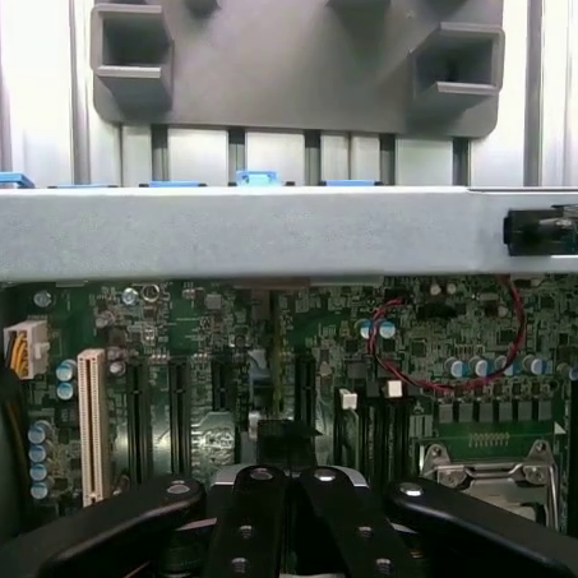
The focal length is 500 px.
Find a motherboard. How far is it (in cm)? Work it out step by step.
Location: (226, 373)
Endpoints: (28, 407), (570, 402)
Apparent span = √((570 − 28)² + (407 − 402)²) = 542 px
Actual span ≈ 27.3 cm
Depth = focal length × actual span ÷ apparent span = 500 × 27.3 ÷ 542 = 25.2 cm
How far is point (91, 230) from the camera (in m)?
0.091
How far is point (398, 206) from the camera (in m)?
0.095
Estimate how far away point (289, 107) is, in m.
0.258
